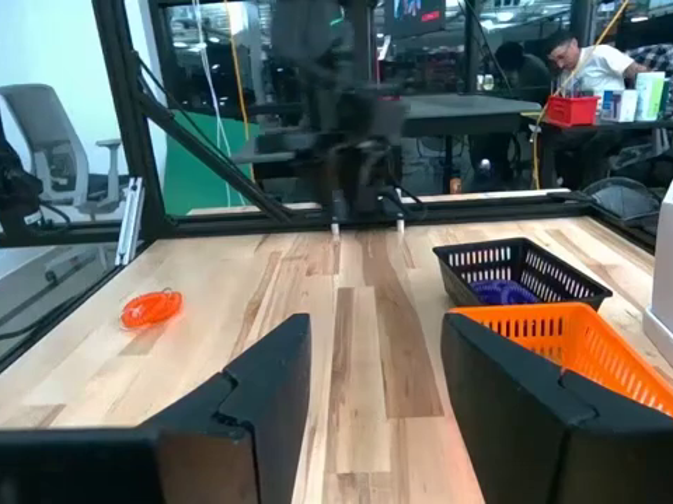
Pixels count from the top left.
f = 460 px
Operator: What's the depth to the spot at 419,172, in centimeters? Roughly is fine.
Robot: roughly 275 centimeters
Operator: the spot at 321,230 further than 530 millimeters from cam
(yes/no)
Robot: yes
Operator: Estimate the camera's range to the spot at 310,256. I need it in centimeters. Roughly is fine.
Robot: roughly 67 centimeters
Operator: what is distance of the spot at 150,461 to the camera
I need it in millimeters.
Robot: roughly 35 millimeters
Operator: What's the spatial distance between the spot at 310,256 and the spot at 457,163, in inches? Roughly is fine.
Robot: roughly 96 inches
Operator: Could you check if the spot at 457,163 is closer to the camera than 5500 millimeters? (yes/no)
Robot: yes
